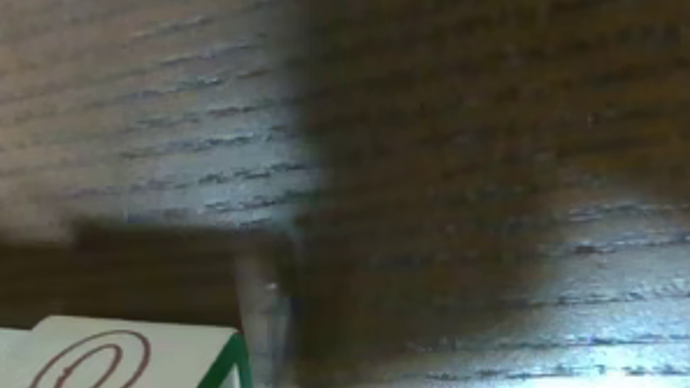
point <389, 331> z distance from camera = 0.097 m
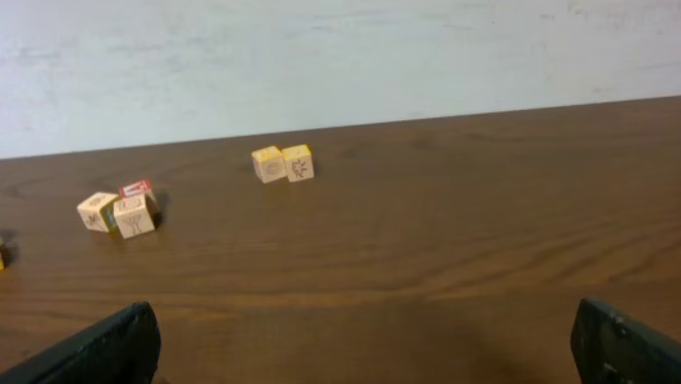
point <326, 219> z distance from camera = 0.420 m
